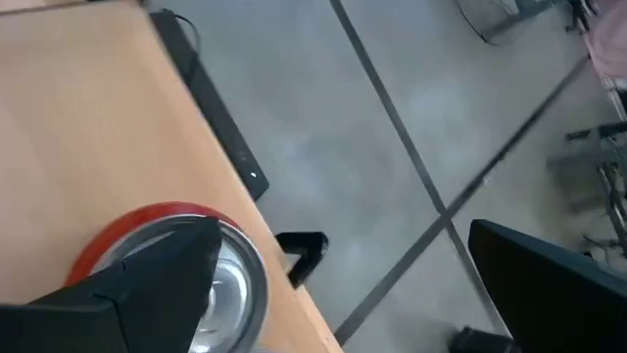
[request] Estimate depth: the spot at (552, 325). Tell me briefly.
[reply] Looks like 7 cm.
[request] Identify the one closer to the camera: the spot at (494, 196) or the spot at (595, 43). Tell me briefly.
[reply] Closer: the spot at (494, 196)
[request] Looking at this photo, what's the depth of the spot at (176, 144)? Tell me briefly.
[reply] 23 cm or so.
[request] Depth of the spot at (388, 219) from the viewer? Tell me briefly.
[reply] Maybe 167 cm.
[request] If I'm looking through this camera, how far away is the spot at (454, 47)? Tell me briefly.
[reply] Maybe 224 cm.
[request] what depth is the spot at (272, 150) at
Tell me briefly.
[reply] About 139 cm.
